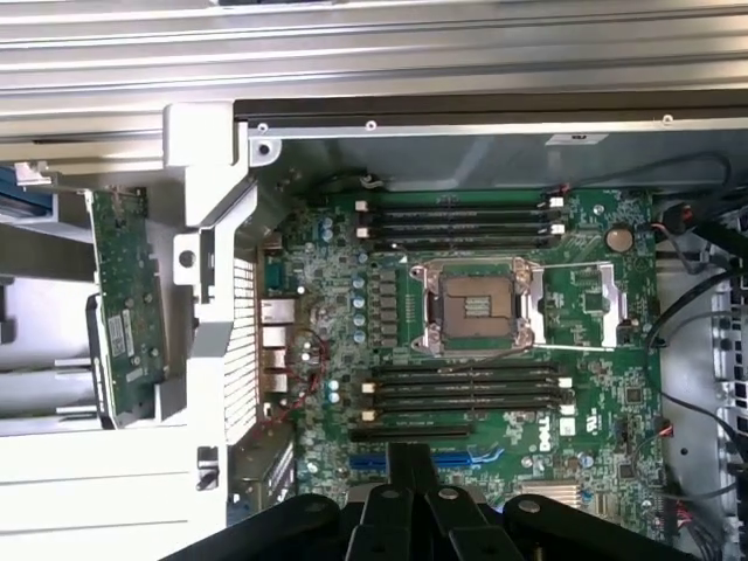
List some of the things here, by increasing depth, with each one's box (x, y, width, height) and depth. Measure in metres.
black cable: [569, 151, 164, 37], 0.271 m
black cable: [644, 268, 104, 194], 0.299 m
green circuit board: [86, 189, 81, 238], 0.311 m
black cable: [650, 222, 58, 54], 0.343 m
blue expansion slot: [349, 451, 124, 20], 0.347 m
silver heat sink: [518, 480, 63, 28], 0.349 m
green motherboard: [264, 189, 400, 350], 0.356 m
CPU socket: [410, 257, 135, 101], 0.358 m
green circuit board: [265, 191, 397, 348], 0.360 m

